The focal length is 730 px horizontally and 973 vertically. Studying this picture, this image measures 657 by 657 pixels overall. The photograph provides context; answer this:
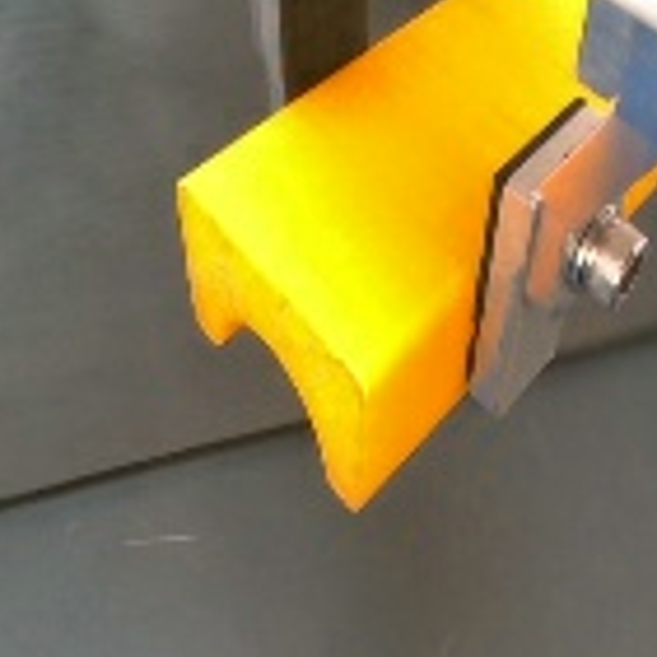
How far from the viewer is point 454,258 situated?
124 mm

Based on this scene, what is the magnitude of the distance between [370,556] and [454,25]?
188 mm

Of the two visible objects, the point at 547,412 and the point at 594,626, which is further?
the point at 547,412

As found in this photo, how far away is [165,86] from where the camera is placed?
303mm

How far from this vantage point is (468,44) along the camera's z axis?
0.524ft

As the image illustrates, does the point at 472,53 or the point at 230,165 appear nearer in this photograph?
the point at 230,165

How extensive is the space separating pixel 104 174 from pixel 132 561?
0.120 m

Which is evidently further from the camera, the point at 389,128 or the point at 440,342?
the point at 389,128

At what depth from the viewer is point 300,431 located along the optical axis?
336 millimetres

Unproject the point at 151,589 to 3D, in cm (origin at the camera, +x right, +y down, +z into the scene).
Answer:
(-7.3, 8.1, 29.9)

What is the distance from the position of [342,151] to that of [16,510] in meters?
0.240

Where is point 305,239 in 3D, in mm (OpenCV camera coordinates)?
(-4, -11, 127)

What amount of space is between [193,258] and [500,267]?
2.40 inches

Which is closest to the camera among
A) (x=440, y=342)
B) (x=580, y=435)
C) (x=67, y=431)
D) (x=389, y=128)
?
(x=440, y=342)

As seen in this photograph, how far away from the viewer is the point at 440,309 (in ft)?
0.394

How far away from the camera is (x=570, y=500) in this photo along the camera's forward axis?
1.043 feet

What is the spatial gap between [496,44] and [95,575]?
9.09 inches

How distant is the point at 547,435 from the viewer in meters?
0.335

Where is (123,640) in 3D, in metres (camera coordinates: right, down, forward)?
(-0.082, 0.094, 0.289)

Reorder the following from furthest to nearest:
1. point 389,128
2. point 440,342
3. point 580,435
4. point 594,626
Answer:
point 580,435
point 594,626
point 389,128
point 440,342

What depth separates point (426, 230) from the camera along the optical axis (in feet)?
0.419

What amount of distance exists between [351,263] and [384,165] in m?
0.020

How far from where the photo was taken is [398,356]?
0.115 metres
